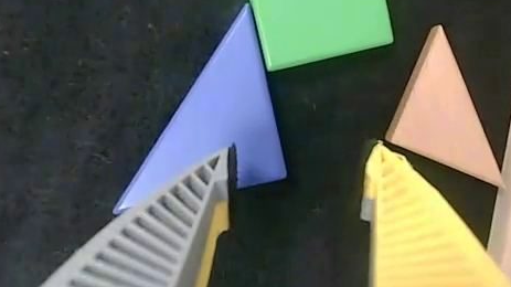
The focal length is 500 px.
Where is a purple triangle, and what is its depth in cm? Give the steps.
Pixel: (229, 116)
Endpoints: (177, 107), (285, 176)
Size in pixels = √((285 − 177)² + (176 − 107)²) = 128 px
Actual size ≈ 3.4 cm
Depth = focal length × actual size ÷ size in pixels = 500 × 3.4 ÷ 128 = 13.3 cm
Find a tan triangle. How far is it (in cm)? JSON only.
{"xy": [439, 110], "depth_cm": 13.6}
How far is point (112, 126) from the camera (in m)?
0.141
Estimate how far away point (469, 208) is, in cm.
14.6
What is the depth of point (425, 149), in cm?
13.7
